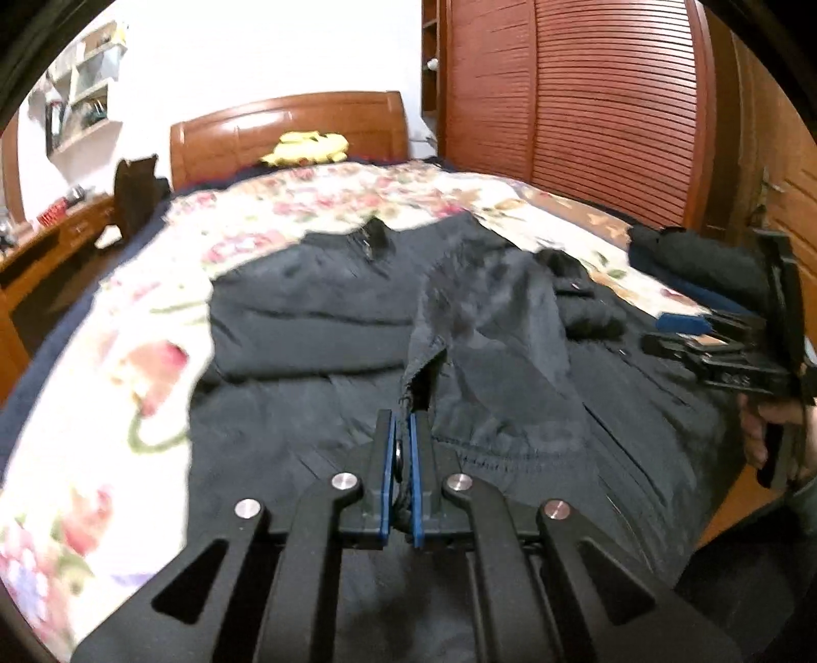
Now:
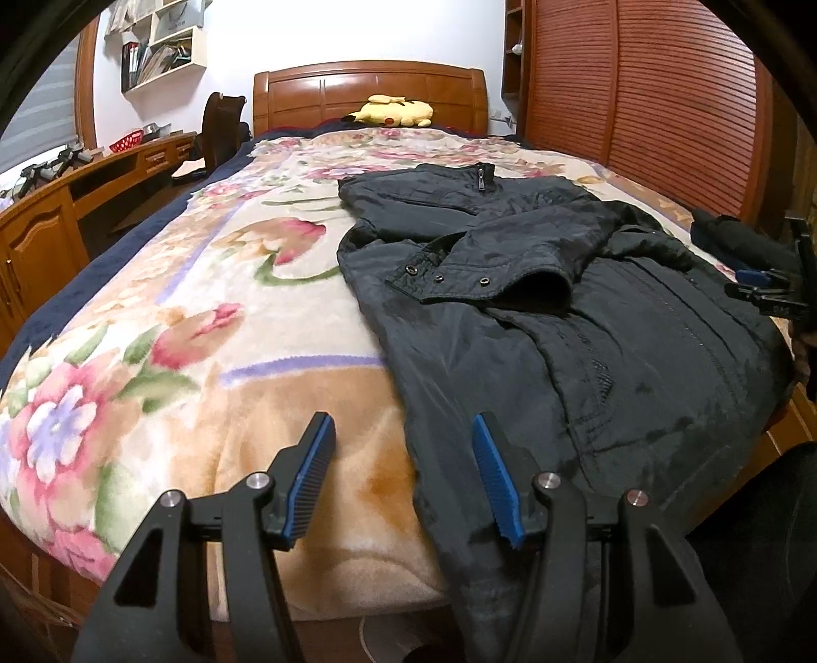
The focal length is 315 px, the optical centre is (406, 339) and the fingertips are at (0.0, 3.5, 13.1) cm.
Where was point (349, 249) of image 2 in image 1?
[195, 402]
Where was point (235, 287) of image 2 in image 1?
[111, 453]
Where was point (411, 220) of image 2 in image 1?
[257, 352]
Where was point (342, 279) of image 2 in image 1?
[186, 449]
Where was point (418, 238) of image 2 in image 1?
[264, 378]
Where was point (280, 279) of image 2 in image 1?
[142, 443]
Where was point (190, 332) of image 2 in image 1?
[84, 517]
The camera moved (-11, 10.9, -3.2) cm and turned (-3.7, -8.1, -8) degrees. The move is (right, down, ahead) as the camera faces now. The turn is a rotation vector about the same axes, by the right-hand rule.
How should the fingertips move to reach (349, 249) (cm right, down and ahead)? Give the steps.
Match in image 1: (195, 402)
Lens distortion: too large to triangulate
Depth by eye ≈ 30.8 cm
Right of the camera ≈ -5.8 cm
Down from the camera ≈ -9.1 cm
Offset = (right, down, depth) − fingertips = (-5.8, -9.1, 30.8) − (0.0, 3.5, 13.1) = (-5.8, -12.6, 17.7) cm
Would closing now pinch that exact spot? no
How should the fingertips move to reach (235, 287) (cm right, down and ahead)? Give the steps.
Match in image 1: (111, 453)
Lens distortion: too large to triangulate
Depth by eye ≈ 26.1 cm
Right of the camera ≈ -16.1 cm
Down from the camera ≈ -4.9 cm
Offset = (right, down, depth) − fingertips = (-16.1, -4.9, 26.1) − (0.0, 3.5, 13.1) = (-16.1, -8.4, 13.0) cm
Would closing now pinch that exact spot? no
